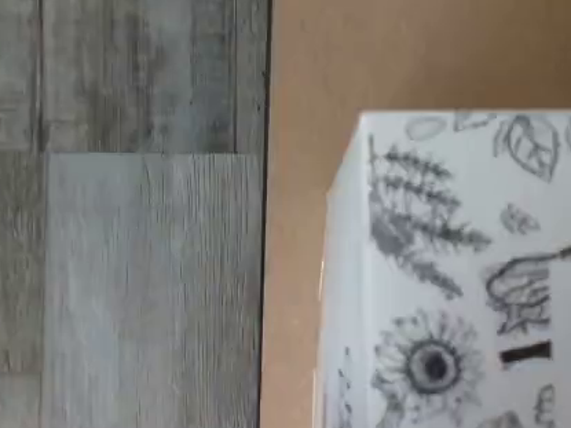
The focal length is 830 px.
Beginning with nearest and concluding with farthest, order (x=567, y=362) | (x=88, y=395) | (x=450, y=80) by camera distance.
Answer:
(x=567, y=362) < (x=450, y=80) < (x=88, y=395)

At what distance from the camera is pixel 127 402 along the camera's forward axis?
0.367 m

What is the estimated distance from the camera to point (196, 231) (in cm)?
37.0

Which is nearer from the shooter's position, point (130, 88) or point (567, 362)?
point (567, 362)

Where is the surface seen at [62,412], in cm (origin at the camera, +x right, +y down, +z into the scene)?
(-9.6, 8.5, 36.6)

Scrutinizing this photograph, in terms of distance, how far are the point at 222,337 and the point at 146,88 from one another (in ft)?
0.380

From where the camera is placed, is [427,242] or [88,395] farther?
[88,395]

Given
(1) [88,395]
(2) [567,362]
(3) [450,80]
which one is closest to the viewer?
(2) [567,362]

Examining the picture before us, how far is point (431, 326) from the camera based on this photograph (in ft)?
0.367

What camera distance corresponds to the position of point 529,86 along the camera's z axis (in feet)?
0.968

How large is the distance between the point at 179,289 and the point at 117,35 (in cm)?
11.7

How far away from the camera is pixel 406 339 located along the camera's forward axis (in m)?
0.112

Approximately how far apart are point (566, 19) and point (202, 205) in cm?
17.1

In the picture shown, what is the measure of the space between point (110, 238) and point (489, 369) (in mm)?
280

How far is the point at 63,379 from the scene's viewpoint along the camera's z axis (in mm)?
367

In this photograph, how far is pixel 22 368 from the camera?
0.367m

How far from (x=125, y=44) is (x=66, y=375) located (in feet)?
0.483

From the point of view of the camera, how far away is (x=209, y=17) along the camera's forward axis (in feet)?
1.229

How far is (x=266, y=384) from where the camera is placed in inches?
11.68

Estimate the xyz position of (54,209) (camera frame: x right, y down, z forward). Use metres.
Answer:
(-0.101, -0.002, 0.371)

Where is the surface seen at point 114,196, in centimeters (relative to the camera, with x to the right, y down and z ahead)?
(-7.5, -0.8, 37.1)

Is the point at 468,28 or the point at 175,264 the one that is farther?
the point at 175,264

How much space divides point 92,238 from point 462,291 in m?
0.280
